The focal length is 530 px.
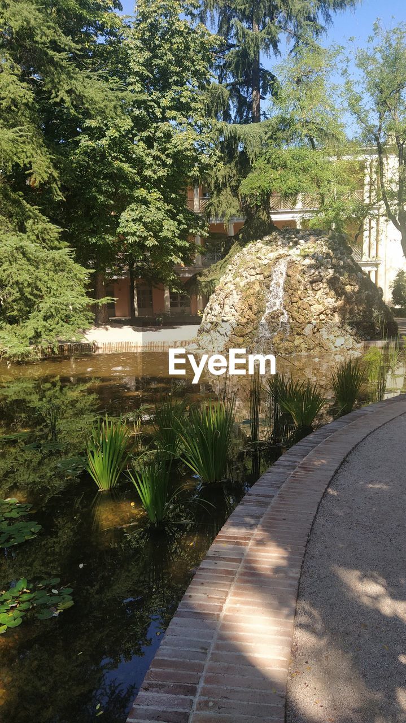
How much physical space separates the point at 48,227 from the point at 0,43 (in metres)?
5.08

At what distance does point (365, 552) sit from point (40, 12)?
1659 cm

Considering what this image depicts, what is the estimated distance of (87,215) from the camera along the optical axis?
18.5 m

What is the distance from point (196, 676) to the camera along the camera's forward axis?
6.54ft

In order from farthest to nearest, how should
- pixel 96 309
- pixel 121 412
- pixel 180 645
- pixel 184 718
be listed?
1. pixel 96 309
2. pixel 121 412
3. pixel 180 645
4. pixel 184 718

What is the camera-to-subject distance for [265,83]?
76.3 ft

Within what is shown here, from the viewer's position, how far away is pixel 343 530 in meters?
3.32

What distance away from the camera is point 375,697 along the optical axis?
1.96 metres

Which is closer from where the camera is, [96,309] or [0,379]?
[0,379]

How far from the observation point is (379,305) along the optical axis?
635 inches

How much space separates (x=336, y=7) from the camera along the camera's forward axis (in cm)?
2236

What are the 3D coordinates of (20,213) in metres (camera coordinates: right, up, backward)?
(-4.87, 3.93, -14.02)

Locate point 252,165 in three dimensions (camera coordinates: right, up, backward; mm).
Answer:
(1958, 7797, -21016)

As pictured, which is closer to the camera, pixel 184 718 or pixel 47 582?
pixel 184 718

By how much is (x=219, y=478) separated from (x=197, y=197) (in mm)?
27571

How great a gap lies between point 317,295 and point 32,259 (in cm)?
808

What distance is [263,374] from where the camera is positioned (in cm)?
1091

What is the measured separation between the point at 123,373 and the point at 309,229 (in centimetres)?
1043

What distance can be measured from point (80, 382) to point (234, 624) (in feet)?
28.2

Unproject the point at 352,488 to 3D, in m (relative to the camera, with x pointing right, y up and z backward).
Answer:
(1.14, -0.97, -4.02)

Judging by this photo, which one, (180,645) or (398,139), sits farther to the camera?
(398,139)

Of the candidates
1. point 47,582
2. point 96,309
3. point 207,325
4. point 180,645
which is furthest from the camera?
point 96,309

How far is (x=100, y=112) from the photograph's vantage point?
16062 mm
